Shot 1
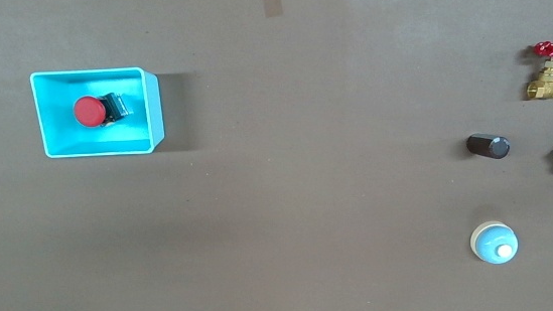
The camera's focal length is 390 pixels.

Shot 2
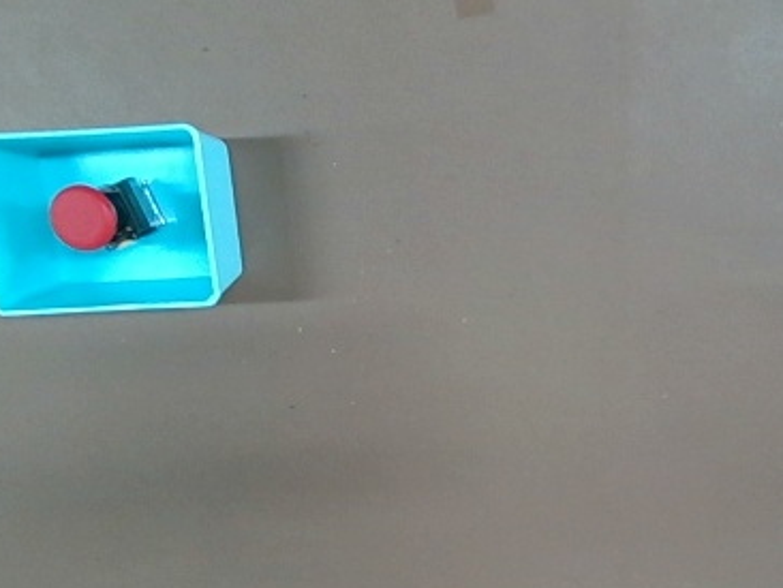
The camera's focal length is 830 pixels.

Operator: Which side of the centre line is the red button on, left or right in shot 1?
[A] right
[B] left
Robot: B
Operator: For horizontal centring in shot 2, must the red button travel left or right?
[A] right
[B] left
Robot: A
